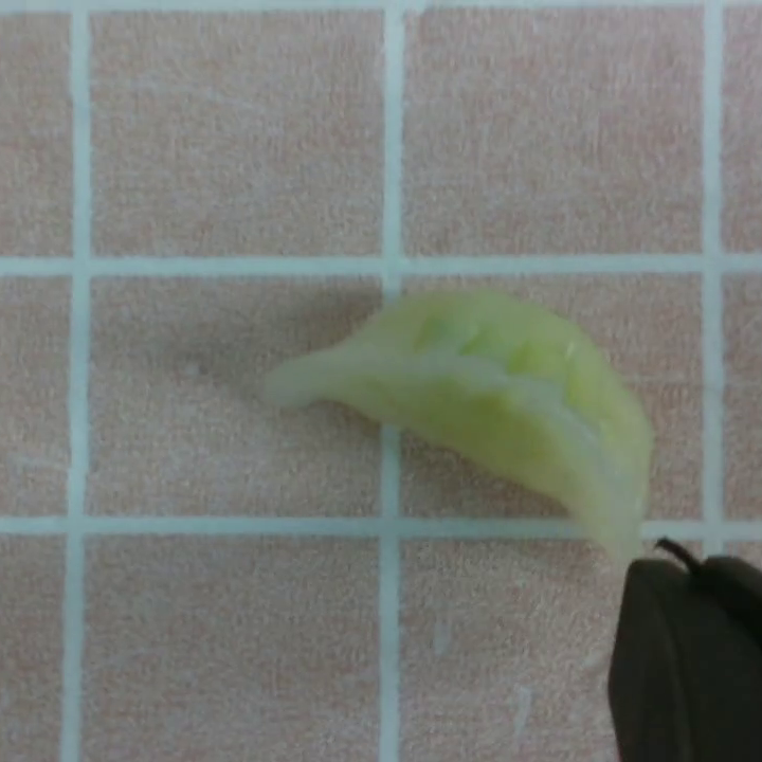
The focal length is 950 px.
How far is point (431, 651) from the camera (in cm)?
14.6
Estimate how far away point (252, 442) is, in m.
0.149
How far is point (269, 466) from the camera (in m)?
0.148
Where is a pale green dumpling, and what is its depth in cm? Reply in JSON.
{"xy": [479, 393], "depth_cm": 12.7}
